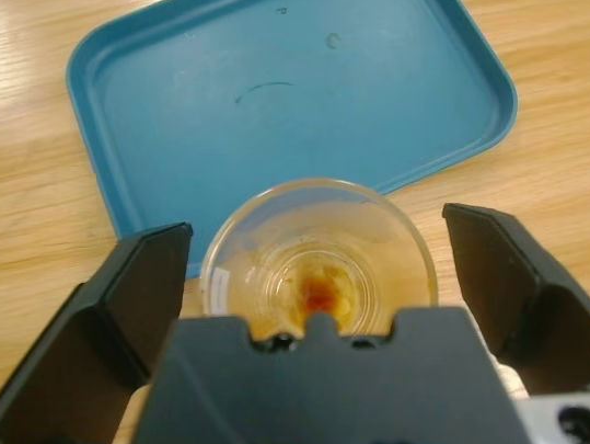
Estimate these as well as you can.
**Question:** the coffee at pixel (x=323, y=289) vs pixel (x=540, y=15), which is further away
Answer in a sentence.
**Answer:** Pixel (x=540, y=15) is farther.

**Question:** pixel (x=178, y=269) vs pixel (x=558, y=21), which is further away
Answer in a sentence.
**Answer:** Pixel (x=558, y=21) is farther.

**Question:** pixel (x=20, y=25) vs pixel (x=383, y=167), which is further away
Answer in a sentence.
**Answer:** Pixel (x=20, y=25) is farther.

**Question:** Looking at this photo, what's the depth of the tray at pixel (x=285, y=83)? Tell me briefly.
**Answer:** About 209 millimeters.

